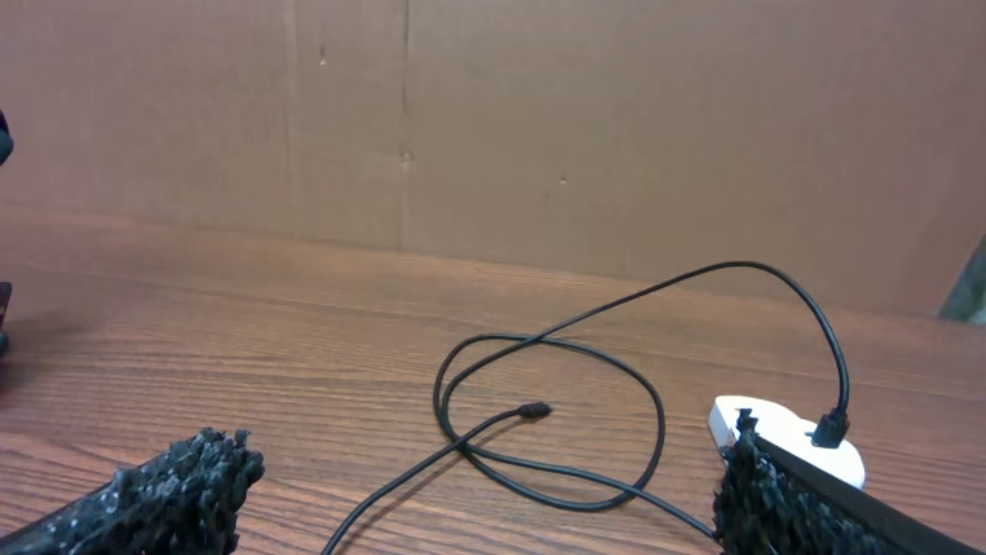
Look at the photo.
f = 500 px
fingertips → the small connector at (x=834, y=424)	278 millimeters
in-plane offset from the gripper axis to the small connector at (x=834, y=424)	right: 197 millimeters, then down: 124 millimeters
